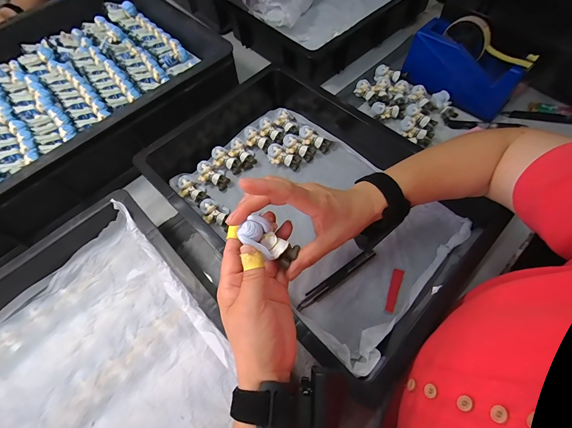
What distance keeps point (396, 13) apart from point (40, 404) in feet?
2.754

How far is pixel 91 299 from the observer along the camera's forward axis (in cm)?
38.2

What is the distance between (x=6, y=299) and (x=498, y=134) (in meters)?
0.633

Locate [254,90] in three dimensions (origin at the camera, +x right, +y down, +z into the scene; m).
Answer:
(-0.063, -0.251, 0.569)

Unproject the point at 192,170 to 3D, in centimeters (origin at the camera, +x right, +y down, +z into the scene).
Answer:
(-16.7, -7.8, 50.2)

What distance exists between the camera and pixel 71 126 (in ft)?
1.571

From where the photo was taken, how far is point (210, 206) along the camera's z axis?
0.451m

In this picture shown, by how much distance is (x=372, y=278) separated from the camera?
0.406m

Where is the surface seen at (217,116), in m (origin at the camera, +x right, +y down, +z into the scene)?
(-0.135, -0.193, 0.554)

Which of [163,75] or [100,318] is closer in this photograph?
[100,318]

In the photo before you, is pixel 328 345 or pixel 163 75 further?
pixel 163 75

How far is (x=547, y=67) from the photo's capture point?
43.0cm

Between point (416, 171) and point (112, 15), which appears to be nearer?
point (416, 171)

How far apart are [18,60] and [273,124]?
51.3cm

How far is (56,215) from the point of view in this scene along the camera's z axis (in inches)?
18.01

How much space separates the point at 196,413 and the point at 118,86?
544 mm

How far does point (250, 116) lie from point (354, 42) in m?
0.249

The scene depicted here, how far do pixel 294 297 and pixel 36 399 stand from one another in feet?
1.081

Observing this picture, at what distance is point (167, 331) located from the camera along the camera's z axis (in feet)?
1.189

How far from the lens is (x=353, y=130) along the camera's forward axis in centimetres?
49.8

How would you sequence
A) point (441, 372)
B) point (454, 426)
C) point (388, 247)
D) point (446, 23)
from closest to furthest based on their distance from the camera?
point (454, 426)
point (441, 372)
point (388, 247)
point (446, 23)

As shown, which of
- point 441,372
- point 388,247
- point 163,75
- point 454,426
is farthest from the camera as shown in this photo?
point 163,75

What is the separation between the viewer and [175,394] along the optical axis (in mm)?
322
